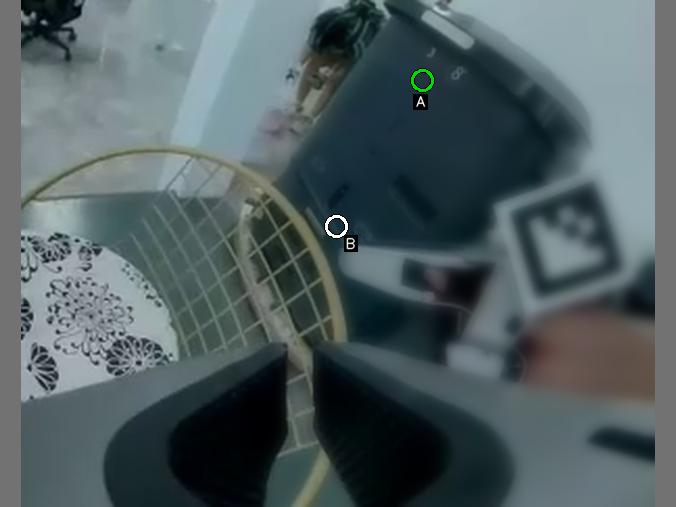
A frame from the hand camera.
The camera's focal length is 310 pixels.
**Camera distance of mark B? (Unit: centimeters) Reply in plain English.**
That's 82.7 centimetres.

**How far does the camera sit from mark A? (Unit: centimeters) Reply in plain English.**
About 58.9 centimetres.

